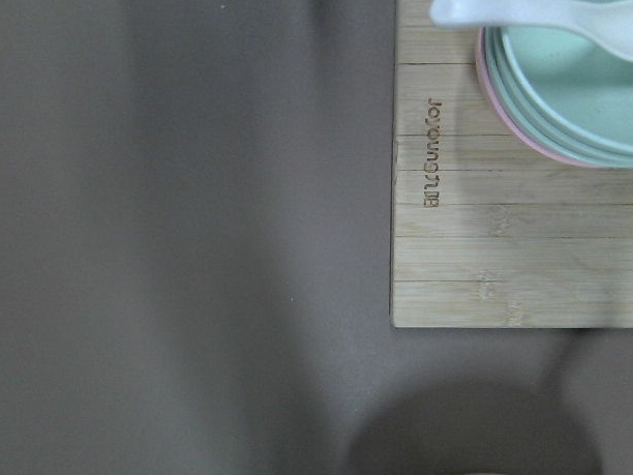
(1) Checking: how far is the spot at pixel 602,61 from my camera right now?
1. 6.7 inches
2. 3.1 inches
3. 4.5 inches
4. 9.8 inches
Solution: 4
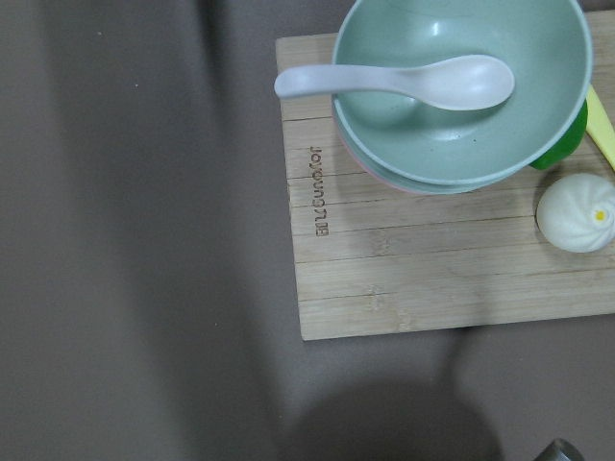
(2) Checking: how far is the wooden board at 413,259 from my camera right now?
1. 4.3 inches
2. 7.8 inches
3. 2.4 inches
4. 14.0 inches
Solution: 4
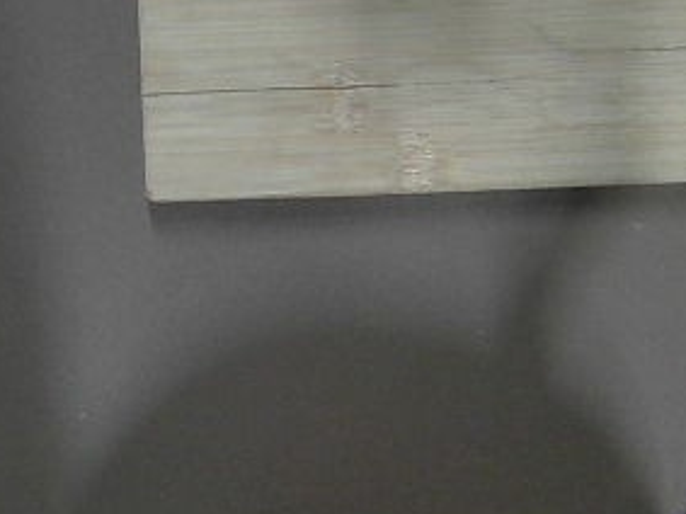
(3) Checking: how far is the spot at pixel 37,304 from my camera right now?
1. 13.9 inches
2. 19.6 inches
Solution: 1
